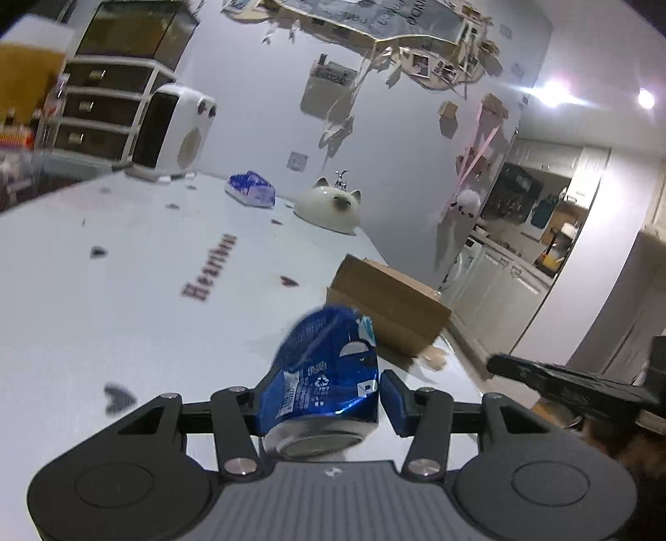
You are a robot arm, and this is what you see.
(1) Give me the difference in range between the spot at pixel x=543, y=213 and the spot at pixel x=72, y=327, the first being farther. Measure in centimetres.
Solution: Around 215.4 centimetres
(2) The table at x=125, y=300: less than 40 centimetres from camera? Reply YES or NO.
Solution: YES
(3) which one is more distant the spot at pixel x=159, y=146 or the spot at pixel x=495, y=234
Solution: The spot at pixel x=495, y=234
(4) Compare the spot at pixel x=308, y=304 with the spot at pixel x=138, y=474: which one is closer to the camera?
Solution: The spot at pixel x=138, y=474
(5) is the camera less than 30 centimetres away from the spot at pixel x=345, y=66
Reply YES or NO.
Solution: NO
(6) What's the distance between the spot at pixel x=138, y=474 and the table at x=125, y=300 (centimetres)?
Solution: Around 24.3 centimetres
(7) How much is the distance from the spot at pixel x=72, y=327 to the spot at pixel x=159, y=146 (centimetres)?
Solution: Around 52.7 centimetres
